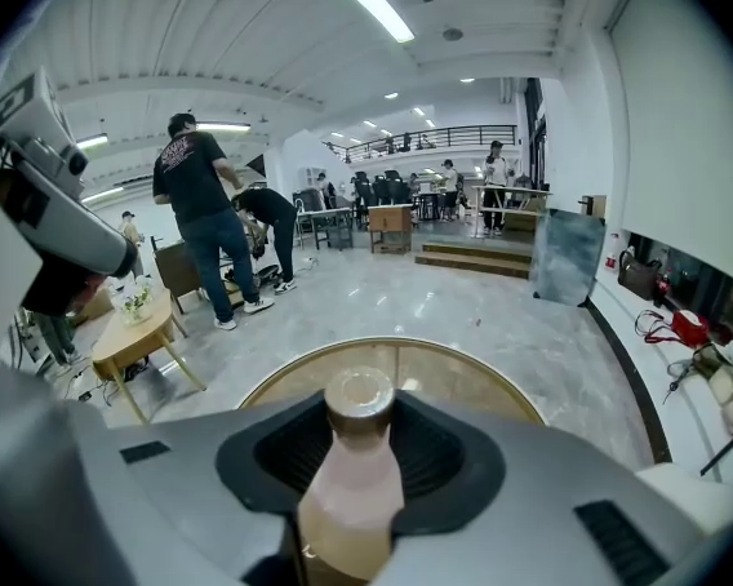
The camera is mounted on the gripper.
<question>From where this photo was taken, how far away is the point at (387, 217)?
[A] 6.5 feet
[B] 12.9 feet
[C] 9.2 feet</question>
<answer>C</answer>
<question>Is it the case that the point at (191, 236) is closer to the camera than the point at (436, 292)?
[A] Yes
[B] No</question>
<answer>A</answer>
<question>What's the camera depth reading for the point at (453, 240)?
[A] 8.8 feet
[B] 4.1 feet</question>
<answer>A</answer>
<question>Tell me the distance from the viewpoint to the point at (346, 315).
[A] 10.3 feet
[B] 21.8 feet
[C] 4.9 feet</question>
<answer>C</answer>
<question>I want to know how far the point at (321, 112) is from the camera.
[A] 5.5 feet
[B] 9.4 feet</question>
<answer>B</answer>
